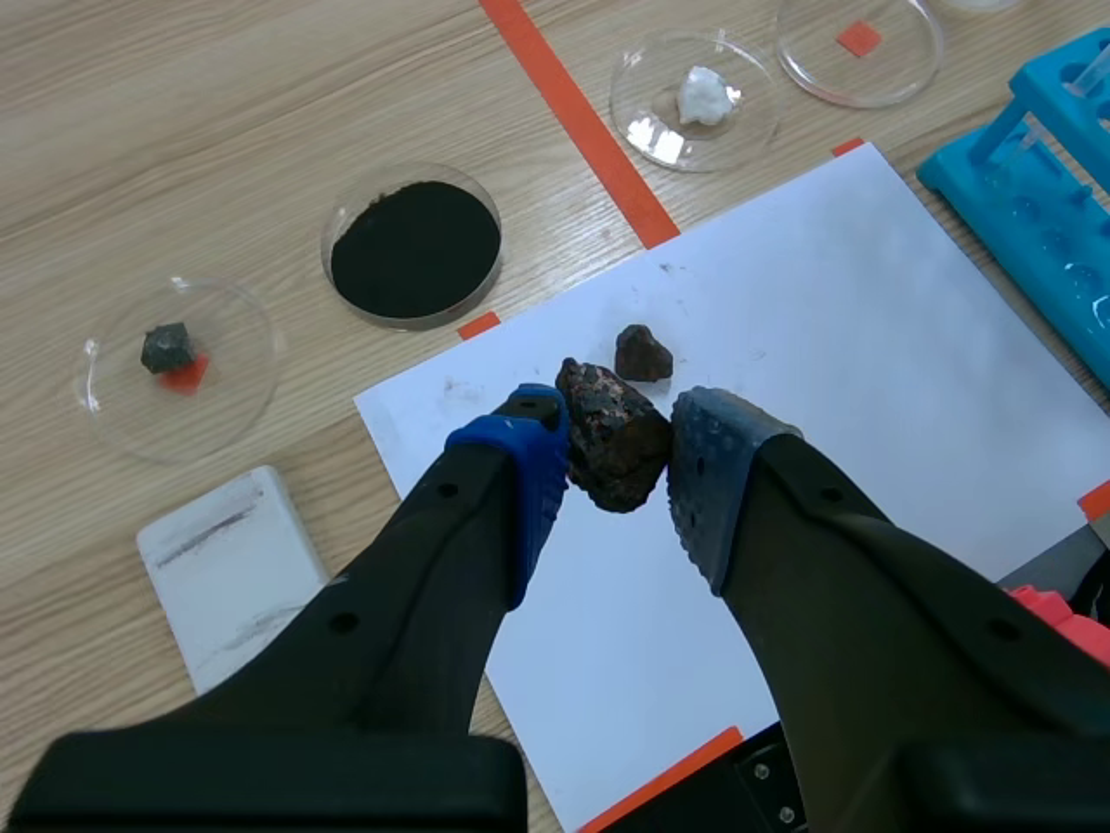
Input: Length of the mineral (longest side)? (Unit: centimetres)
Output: About 2.8 centimetres
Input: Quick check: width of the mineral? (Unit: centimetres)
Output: About 2.0 centimetres
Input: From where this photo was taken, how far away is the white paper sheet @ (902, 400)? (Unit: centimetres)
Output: About 30.9 centimetres
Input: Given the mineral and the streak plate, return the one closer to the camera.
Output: The mineral
